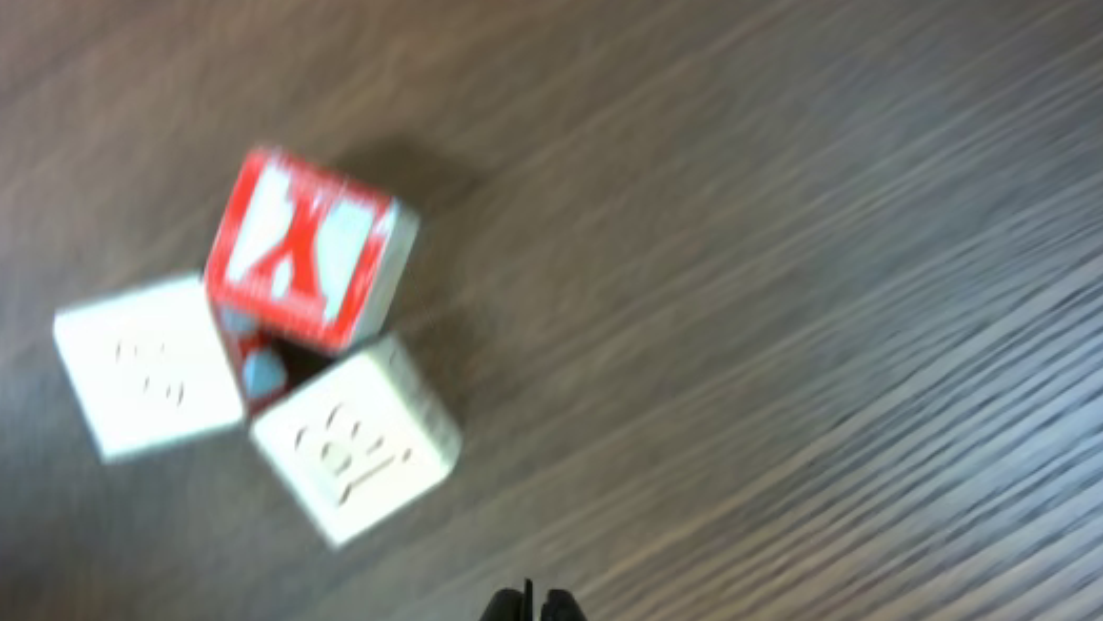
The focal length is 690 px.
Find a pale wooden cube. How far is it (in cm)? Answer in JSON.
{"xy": [135, 339], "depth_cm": 13.0}
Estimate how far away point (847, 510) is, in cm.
17.1
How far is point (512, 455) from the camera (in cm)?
16.6
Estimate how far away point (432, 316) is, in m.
0.16
